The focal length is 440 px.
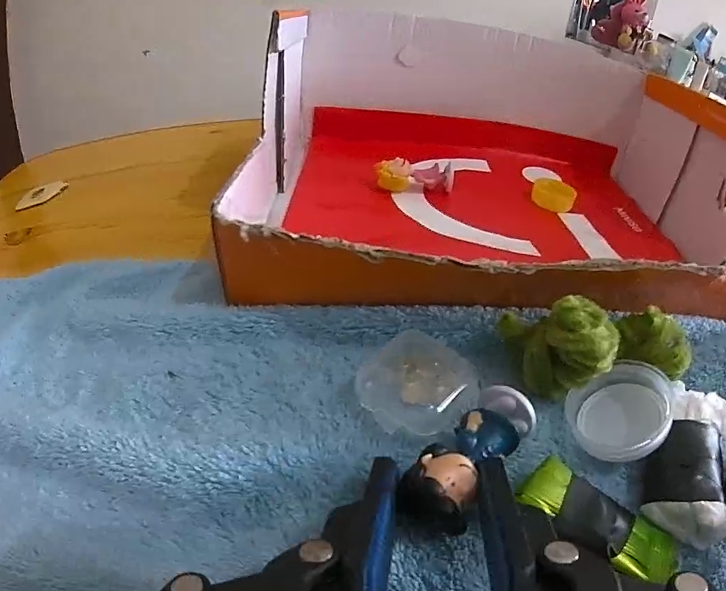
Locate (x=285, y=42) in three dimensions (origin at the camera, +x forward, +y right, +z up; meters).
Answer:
(0.203, -0.047, 0.136)

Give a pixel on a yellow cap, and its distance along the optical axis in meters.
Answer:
(554,196), 0.262 meters

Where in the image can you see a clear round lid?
(621, 419)

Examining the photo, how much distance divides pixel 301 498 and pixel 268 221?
0.15 metres

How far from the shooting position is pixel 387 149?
0.32 metres

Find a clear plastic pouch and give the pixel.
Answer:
(416, 383)

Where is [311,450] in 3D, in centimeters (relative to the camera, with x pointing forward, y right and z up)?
(12.9, -1.7, -4.8)

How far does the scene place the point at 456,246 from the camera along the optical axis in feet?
0.70

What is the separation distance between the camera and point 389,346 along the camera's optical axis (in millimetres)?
162

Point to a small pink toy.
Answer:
(416, 176)

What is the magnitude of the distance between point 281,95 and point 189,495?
0.686ft

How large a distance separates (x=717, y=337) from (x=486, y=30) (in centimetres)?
26.3

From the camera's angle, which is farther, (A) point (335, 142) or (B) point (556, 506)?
(A) point (335, 142)

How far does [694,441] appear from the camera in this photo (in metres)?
0.11

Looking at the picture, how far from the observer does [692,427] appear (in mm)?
115

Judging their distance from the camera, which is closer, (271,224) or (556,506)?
(556,506)

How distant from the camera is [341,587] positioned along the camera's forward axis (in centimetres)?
6.7

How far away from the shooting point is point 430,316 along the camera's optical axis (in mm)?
162

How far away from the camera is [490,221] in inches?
9.53

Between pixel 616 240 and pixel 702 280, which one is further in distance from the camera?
pixel 616 240

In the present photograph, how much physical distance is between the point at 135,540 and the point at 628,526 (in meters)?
0.15

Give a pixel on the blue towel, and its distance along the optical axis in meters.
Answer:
(119, 437), 0.128 meters

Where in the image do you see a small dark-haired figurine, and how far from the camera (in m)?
(445, 486), 0.100 m
